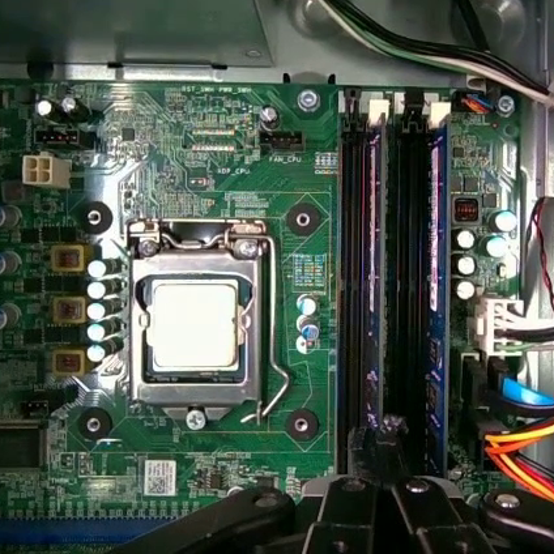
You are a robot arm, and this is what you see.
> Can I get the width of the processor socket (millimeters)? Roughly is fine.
31 millimeters
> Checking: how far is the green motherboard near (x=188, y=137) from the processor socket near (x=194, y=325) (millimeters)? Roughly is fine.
68 millimeters
